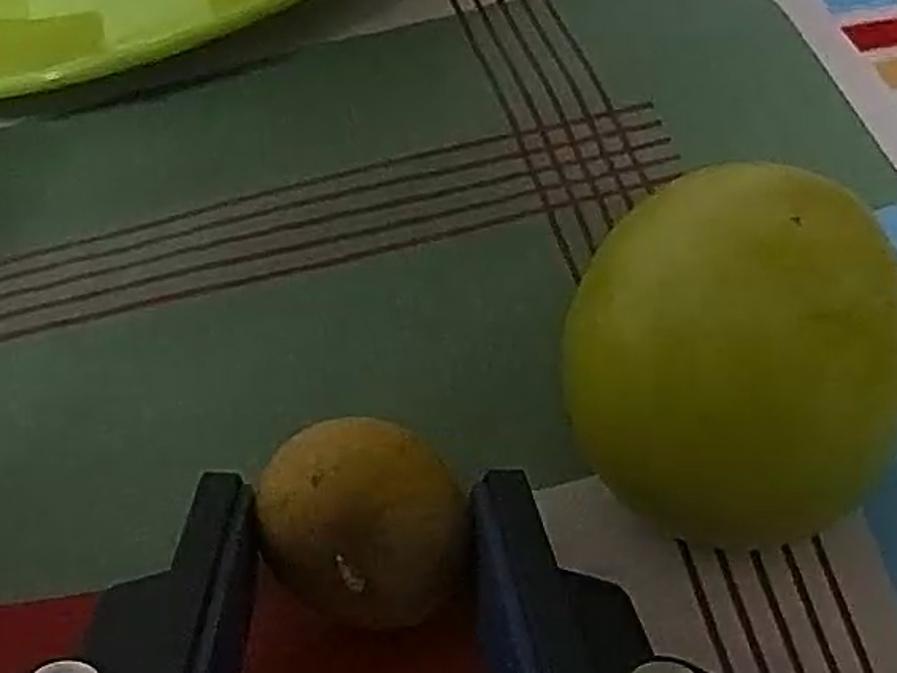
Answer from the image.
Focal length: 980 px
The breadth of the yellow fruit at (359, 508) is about 0.9 in.
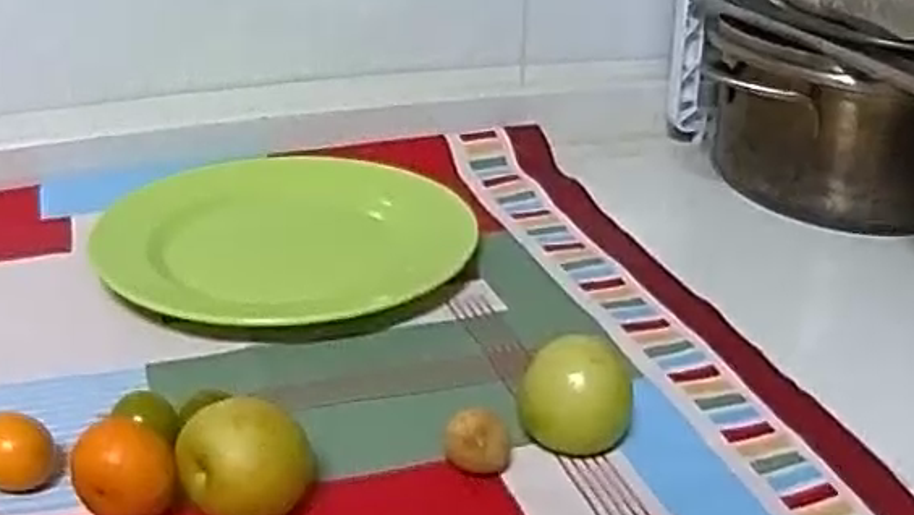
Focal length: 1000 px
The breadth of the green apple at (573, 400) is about 1.9 in.
